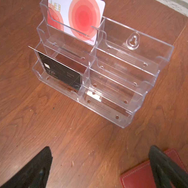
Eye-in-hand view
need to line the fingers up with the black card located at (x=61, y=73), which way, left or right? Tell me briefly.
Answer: Hmm, left.
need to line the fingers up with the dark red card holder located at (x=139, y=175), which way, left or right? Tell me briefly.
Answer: Hmm, right.
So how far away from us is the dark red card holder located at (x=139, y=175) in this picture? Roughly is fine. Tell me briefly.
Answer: It's about 16 centimetres away.
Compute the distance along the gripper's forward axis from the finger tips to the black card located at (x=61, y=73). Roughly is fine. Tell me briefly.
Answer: About 13 centimetres.
